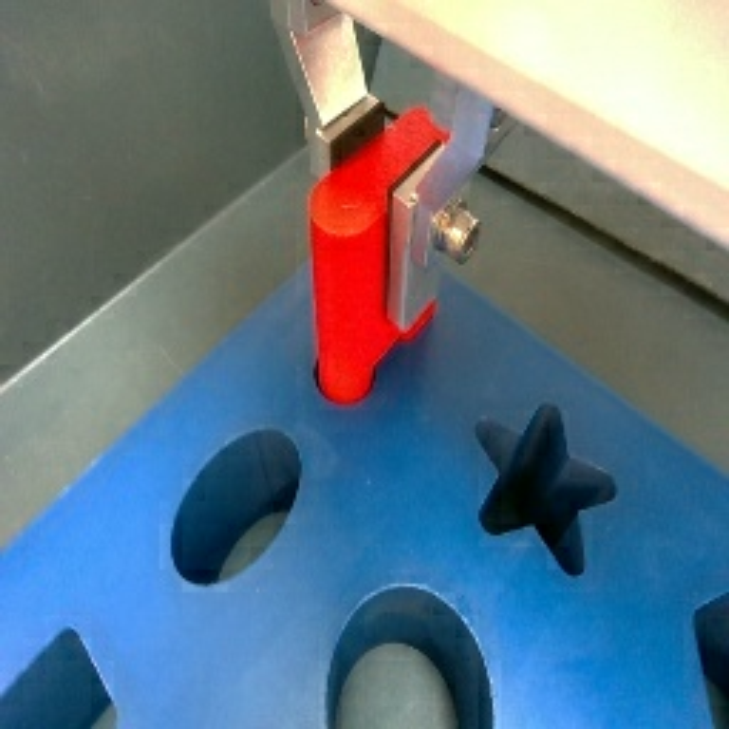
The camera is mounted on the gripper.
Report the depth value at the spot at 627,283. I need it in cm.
25.5
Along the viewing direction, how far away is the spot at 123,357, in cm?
23.1
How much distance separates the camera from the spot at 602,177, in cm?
26.3
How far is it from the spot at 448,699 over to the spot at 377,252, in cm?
11.8
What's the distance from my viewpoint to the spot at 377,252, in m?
0.122
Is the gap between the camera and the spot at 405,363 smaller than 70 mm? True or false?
False
